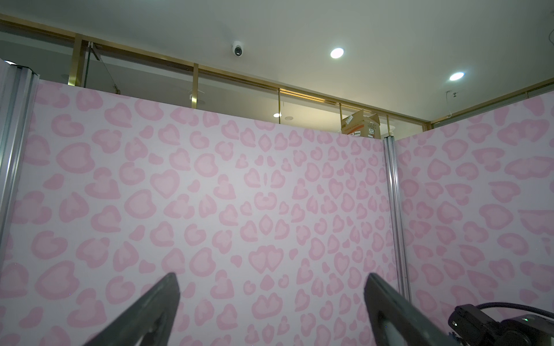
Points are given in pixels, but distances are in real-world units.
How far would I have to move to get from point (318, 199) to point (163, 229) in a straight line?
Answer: 51.7 centimetres
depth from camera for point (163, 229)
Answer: 52.2 centimetres
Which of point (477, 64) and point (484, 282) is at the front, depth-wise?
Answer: point (484, 282)
